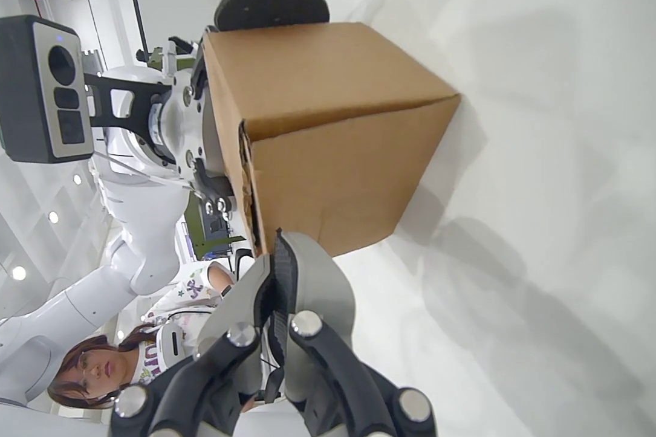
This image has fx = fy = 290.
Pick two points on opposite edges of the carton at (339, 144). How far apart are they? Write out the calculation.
Actual span ≈ 11.3 cm
Edges: (328, 23), (350, 251)
Span in pixels = √((350 - 328)² + (251 - 23)²) = 229 px
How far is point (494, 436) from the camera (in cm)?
11.9
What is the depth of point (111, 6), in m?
4.593
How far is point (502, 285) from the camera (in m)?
0.102
